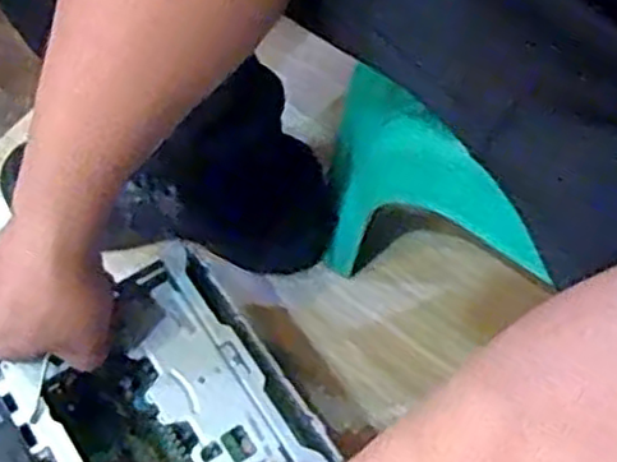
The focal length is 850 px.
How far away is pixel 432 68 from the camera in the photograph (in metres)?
0.361

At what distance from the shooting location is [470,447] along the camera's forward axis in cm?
30.1

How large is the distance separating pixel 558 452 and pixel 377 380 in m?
0.363

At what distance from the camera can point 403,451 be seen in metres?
0.334

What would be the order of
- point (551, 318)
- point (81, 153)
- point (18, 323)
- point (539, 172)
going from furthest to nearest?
1. point (18, 323)
2. point (81, 153)
3. point (539, 172)
4. point (551, 318)

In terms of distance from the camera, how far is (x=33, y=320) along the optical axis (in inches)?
17.32

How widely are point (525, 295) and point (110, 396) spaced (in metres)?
0.317

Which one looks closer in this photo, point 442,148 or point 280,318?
point 442,148

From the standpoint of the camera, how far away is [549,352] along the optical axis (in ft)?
0.961

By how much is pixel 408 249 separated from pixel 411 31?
33.7 centimetres

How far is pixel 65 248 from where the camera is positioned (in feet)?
1.349

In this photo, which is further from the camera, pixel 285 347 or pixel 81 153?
pixel 285 347

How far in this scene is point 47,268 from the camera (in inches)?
16.26

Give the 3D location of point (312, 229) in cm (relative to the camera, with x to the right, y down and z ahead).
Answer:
(0.3, -0.1, 65.6)

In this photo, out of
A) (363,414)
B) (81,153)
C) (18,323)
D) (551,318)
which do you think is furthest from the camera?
(363,414)

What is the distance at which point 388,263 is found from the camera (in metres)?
0.678

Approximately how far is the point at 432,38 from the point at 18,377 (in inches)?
12.43

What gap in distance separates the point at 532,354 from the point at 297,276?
14.85 inches

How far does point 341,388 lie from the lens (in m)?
0.631

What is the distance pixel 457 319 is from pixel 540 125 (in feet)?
1.088

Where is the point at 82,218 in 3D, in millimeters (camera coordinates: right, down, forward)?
(-109, -6, 407)

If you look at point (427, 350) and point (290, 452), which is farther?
point (427, 350)

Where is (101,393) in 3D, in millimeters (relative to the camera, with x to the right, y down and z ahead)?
(-148, 117, 598)
